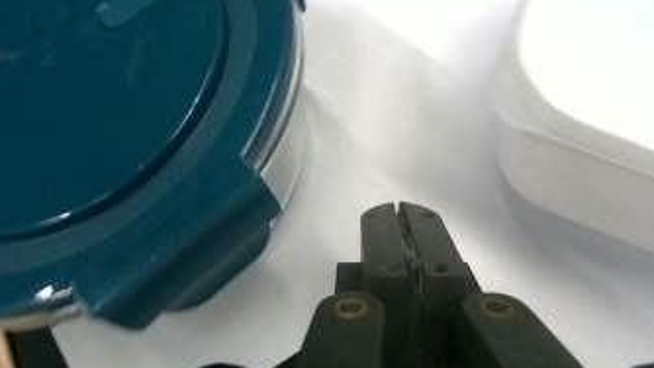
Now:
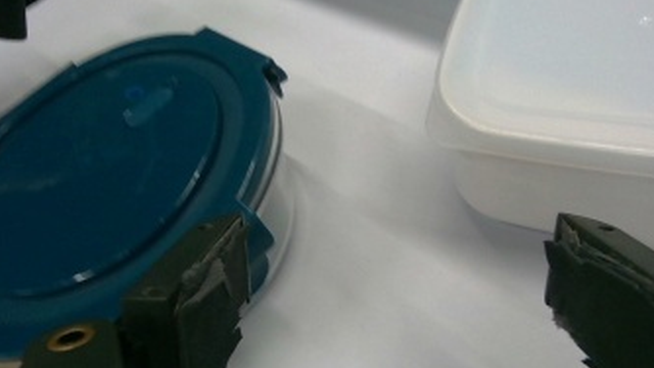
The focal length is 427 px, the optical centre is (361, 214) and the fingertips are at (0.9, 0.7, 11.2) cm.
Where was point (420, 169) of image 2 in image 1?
[455, 126]
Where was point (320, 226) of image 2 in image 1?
[329, 175]
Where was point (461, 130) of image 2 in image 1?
[533, 106]
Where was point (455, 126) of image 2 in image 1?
[524, 98]
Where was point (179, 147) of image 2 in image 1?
[171, 66]
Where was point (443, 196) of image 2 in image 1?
[477, 164]
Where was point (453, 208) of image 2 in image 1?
[487, 180]
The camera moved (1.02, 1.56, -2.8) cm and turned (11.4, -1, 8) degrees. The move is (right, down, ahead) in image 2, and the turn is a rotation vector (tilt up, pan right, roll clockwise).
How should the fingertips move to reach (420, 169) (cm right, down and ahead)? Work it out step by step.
In image 1: (455, 126)
Lens distortion: small
Corrected for the turn = (455, 126) rotated by (-11.4, 1, -8) degrees = (453, 199)
Shift in x = 453 - 420 = 33 px
Pixels from centre = 453 - 361 = 92 px
Depth = (focal length · move right - pixels from centre · move ahead) / shift = (427 · 1.02 - 92 · (-2.8)) / 33 = (435.54 - (-257.6)) / 33 = 693.14 / 33 = 21.0 cm
Right of the camera = (x - centre x) · depth / focal length = (420 - 361) · 21.0 / 427 = 2.9 cm
Down from the camera = (y - centre y) · depth / focal length = (169 - 214) · 21.0 / 427 = -2.2 cm
Offset = (right, down, depth) - fingertips = (2.9, -2.2, 21.0) - (0.9, 0.7, 11.2) = (2.0, -2.9, 9.8) cm
Between the fingers? no
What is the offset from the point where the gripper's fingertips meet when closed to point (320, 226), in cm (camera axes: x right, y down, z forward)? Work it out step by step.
In image 1: (329, 175)
Lens distortion: small
Corrected for the turn = (329, 175) rotated by (-11.4, 1, -8) degrees = (337, 264)
Shift in y = 264 - 226 = 38 px
Pixels from centre = 264 - 214 = 50 px
Depth = (focal length · move down - pixels from centre · move ahead) / shift = (427 · 1.56 - 50 · (-2.8)) / 38 = (666.12 - (-140)) / 38 = 806.12 / 38 = 21.2 cm
Right of the camera = (x - centre x) · depth / focal length = (320 - 361) · 21.2 / 427 = -2.0 cm
Down from the camera = (y - centre y) · depth / focal length = (226 - 214) · 21.2 / 427 = 0.6 cm
Offset = (right, down, depth) - fingertips = (-2.0, 0.6, 21.2) - (0.9, 0.7, 11.2) = (-2.9, -0.1, 10.0) cm
Between the fingers? no
